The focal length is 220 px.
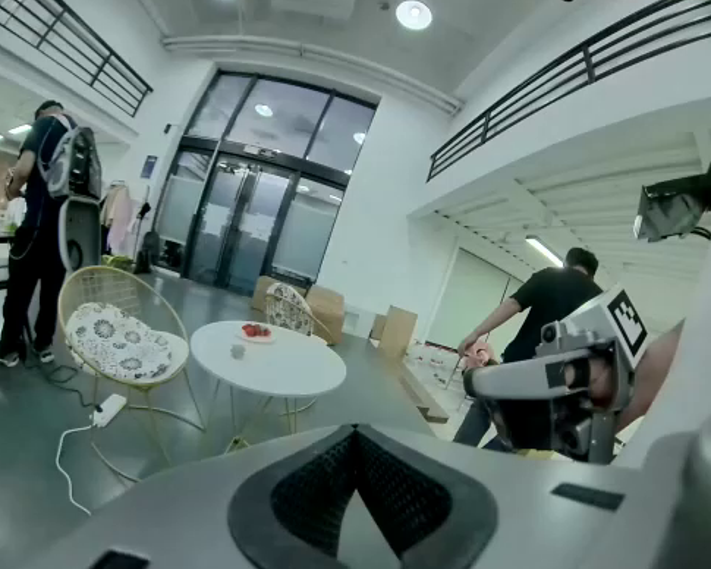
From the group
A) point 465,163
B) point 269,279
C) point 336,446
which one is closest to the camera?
point 336,446

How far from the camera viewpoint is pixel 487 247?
4.273 m

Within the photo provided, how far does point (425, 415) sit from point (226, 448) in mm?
1995

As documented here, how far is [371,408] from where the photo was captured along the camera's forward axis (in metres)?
1.719

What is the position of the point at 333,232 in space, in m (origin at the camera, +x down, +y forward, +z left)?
(-0.885, 3.755, 0.367)

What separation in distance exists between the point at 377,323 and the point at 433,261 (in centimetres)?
155.3

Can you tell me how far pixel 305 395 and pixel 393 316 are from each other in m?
3.471

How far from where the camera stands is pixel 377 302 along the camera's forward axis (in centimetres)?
392.2

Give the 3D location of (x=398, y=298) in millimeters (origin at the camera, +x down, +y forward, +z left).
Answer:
(244, 3985, -770)

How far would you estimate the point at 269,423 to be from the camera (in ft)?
3.650

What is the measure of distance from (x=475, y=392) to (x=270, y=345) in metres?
0.641

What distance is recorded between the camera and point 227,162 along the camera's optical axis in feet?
11.748

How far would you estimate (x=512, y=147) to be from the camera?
1.716 meters

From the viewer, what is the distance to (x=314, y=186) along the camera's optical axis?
152.46 inches

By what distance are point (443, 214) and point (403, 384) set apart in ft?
10.075

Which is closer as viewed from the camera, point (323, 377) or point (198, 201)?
point (323, 377)

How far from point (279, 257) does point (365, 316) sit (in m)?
1.853

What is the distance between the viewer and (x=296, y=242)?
3.889 m

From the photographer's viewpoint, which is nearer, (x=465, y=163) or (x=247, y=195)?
(x=465, y=163)

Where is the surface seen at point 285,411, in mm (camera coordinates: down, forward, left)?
(824, 1267, 466)

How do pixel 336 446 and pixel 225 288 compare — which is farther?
pixel 225 288

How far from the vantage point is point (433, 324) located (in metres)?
4.265

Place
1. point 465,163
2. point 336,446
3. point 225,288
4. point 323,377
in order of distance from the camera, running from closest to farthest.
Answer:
1. point 336,446
2. point 323,377
3. point 465,163
4. point 225,288
